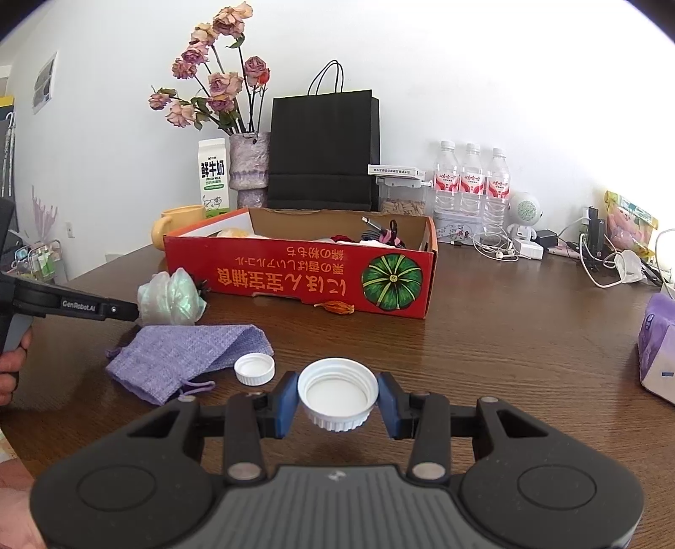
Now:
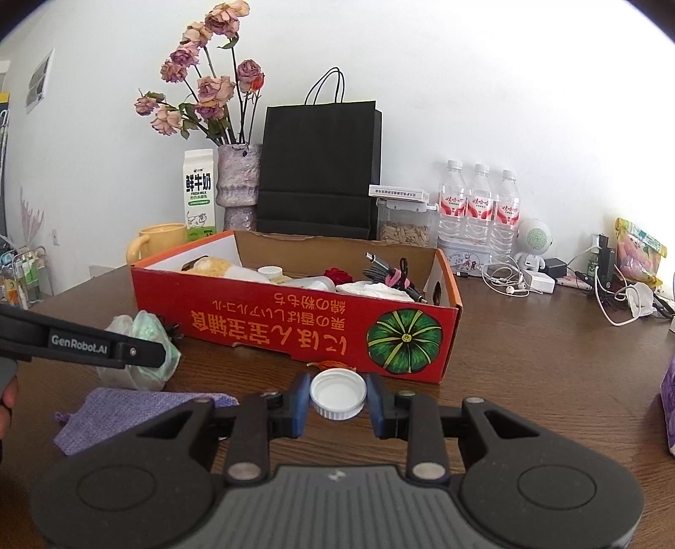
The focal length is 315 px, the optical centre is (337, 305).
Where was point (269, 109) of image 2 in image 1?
[275, 100]
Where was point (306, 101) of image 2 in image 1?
[309, 92]
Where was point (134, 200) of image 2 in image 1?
[149, 190]
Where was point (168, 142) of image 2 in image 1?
[183, 133]
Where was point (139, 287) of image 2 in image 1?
[172, 252]
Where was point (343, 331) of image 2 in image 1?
[343, 275]
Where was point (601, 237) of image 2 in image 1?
[591, 209]
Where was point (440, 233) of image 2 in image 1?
[436, 207]
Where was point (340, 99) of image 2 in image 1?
[339, 89]
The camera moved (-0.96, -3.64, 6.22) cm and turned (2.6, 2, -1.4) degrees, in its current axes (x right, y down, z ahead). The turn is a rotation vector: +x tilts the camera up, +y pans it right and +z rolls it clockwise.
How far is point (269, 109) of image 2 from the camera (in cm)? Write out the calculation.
Match in image 1: (275, 100)
Lens distortion: too large to triangulate
Depth by eye ≈ 58.4 cm
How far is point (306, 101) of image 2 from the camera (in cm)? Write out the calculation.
Match in image 1: (309, 92)
Lens distortion: too large to triangulate
Depth by eye ≈ 64.5 cm
